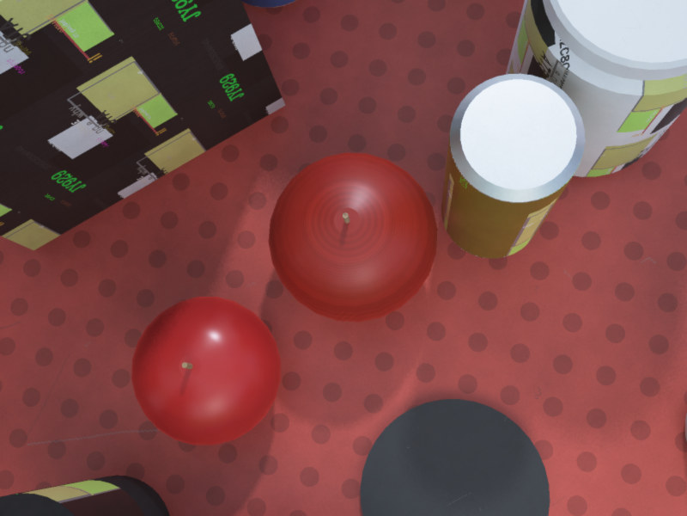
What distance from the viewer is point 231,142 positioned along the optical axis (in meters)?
0.500

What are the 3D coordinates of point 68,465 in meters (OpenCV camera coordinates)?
(-0.147, 0.111, 0.475)

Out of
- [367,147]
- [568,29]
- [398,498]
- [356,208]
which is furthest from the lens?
[367,147]

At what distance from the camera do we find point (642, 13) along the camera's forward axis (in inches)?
13.36

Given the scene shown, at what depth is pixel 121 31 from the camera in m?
0.348

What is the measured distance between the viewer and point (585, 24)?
13.40 inches

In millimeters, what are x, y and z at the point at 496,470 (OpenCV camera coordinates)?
(78, 108, 453)

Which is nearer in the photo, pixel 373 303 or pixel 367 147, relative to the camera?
pixel 373 303

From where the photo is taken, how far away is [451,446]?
1.500ft

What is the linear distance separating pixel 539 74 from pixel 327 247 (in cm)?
12.1

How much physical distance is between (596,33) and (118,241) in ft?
0.922

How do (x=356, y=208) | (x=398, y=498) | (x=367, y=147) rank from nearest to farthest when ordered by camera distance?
(x=356, y=208) < (x=398, y=498) < (x=367, y=147)

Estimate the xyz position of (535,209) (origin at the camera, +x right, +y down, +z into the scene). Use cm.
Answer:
(7.9, -2.0, 36.7)

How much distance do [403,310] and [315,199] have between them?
0.094 metres

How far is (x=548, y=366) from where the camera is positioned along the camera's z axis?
464mm

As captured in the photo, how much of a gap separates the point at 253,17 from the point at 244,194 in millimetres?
105

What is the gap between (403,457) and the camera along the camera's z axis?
0.458 metres

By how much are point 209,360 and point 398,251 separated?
0.101 meters

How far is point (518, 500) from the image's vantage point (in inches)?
17.71

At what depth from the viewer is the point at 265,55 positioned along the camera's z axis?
19.97 inches

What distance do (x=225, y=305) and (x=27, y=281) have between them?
135mm

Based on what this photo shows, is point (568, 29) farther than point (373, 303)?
No

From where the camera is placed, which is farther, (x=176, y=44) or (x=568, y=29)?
(x=176, y=44)
